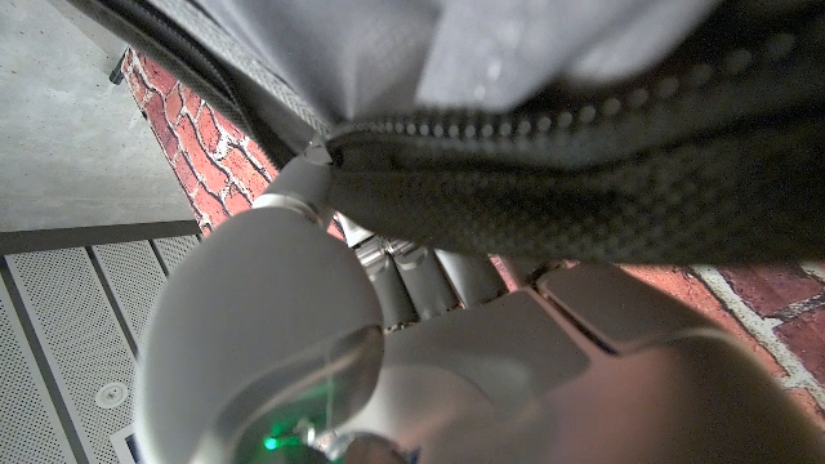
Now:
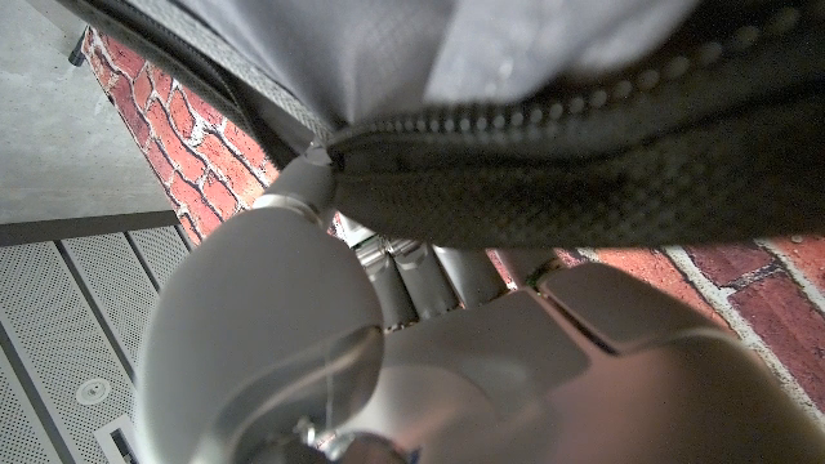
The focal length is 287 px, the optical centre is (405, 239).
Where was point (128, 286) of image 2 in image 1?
[149, 291]
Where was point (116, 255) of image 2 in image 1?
[141, 262]
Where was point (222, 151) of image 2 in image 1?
[244, 164]
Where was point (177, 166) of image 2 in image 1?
[201, 178]
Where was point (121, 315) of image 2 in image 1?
[142, 320]
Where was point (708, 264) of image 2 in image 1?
[749, 292]
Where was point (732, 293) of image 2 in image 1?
[778, 324]
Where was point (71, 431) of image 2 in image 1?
[89, 433]
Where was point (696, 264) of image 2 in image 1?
[736, 291]
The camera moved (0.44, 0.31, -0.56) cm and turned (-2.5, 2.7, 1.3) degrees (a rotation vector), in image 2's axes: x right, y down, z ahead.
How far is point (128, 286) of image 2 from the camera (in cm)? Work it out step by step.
Same point in image 1: (149, 291)
Lens distortion: small
Corrected for the turn = (149, 291) rotated by (2.5, -2.7, -1.3) degrees = (127, 286)
Disparity in x = 127 - 128 = -1 px, too small to triangulate
Depth by eye ≈ 110.8 cm
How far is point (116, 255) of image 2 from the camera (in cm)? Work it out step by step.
Same point in image 1: (141, 262)
Lens distortion: small
Corrected for the turn = (141, 262) rotated by (2.5, -2.7, -1.3) degrees = (116, 257)
Disparity in y = 257 - 255 = 2 px, too small to triangulate
Depth by eye ≈ 113.3 cm
